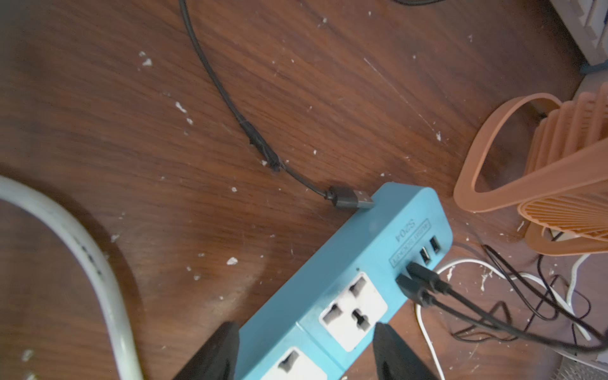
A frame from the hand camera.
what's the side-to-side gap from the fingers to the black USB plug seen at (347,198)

Right: 2.6 centimetres.

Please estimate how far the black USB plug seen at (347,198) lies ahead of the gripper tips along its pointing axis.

5.3 centimetres.

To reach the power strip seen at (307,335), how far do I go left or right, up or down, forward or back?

Right: 0.2 centimetres, down: 1.9 centimetres, forward: 0.5 centimetres.

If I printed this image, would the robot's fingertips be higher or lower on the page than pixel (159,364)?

Higher.

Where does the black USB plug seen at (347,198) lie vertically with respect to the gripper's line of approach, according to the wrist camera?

Up: 2.9 centimetres.

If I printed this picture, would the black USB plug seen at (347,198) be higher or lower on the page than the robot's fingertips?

Higher.

